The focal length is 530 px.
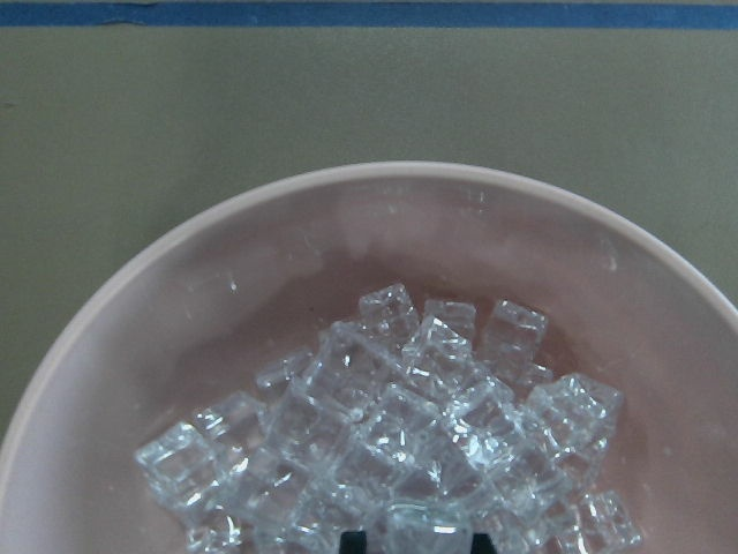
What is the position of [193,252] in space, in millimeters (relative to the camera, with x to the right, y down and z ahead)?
(-43, -6, 130)

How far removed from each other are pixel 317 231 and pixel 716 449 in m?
0.127

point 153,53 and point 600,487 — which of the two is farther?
point 153,53

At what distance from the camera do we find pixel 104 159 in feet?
0.726

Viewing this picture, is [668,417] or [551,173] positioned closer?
[668,417]

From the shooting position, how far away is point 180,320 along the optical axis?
15.3cm

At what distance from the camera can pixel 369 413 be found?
0.173 meters

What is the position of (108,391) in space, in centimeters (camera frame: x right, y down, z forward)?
(-7.2, 3.2, 14.8)

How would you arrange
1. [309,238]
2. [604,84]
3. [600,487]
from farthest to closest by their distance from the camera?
[604,84]
[600,487]
[309,238]

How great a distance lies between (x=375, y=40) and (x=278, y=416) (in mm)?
153

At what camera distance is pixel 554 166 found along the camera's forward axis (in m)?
0.221

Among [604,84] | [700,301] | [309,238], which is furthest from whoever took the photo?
[604,84]

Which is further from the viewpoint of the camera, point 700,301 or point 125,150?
point 125,150

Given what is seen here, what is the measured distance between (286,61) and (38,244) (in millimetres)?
128

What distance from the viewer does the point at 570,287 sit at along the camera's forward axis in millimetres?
159

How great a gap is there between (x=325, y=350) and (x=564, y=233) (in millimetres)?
87

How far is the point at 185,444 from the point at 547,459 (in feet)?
0.389

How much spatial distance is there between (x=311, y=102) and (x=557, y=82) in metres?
0.102

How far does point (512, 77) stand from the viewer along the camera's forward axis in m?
0.220

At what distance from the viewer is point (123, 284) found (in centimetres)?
12.4

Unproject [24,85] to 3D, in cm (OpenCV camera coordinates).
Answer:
(-14.4, -7.9, 22.1)

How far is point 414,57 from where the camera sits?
0.722 ft

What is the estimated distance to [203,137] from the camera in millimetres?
221
